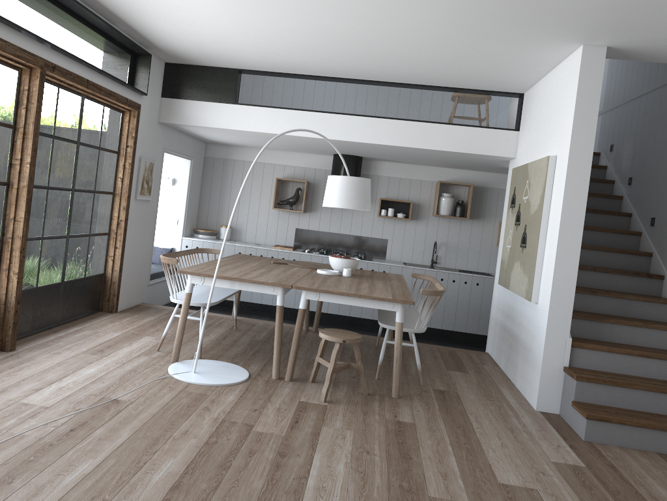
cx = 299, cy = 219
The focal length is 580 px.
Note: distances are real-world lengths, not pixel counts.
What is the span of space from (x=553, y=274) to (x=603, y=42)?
70.2 inches

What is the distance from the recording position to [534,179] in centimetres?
511

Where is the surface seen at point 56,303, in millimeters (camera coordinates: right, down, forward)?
(-2226, 769, 5271)

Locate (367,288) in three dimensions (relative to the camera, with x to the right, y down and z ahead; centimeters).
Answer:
(56, 57, 482)

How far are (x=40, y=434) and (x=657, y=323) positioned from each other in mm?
4586

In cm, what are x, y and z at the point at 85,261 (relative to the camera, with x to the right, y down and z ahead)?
(-213, 41, 569)

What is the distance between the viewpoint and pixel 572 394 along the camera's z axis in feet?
13.9

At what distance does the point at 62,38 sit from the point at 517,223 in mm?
4423

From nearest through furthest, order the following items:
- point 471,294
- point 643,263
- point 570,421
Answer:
point 570,421 → point 643,263 → point 471,294

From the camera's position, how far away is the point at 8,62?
417 centimetres

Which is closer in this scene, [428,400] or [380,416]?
[380,416]

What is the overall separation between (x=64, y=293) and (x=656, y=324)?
16.8ft

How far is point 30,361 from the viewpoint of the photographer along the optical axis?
13.9 feet

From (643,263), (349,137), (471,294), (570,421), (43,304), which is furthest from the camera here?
(471,294)

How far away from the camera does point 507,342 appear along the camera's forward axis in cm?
562

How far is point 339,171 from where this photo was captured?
7.94 m

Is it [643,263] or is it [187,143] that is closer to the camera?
[643,263]

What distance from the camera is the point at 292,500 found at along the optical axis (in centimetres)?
268

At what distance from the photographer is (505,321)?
5765 millimetres

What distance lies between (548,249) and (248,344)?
280 centimetres

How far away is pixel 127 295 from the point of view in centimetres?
646

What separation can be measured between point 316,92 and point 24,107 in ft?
10.5

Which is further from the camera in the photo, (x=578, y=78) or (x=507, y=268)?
(x=507, y=268)
